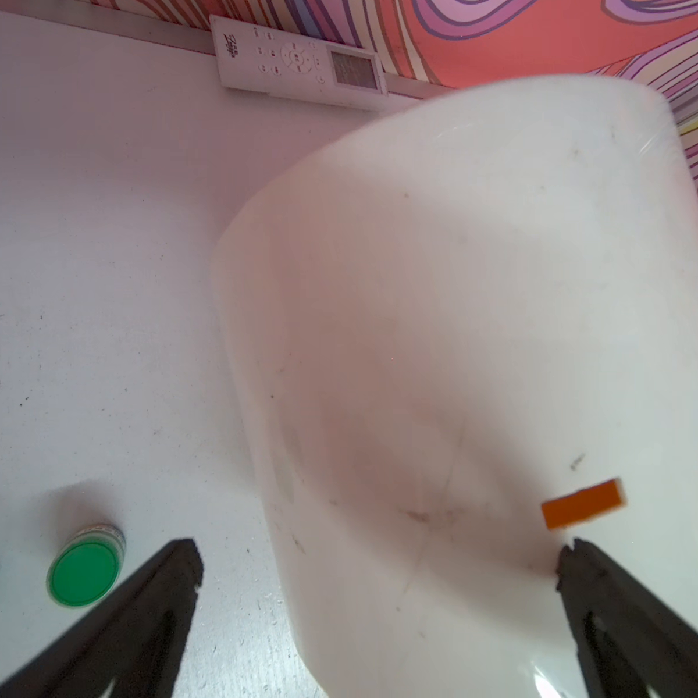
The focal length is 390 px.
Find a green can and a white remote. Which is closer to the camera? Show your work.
Green can: pixel (85, 568), depth ~ 21.3 cm
White remote: pixel (271, 61), depth ~ 32.2 cm
Comparison: 21.3 < 32.2
Closer: green can
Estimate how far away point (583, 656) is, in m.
0.086
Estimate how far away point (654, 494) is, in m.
0.107
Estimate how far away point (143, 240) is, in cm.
27.6
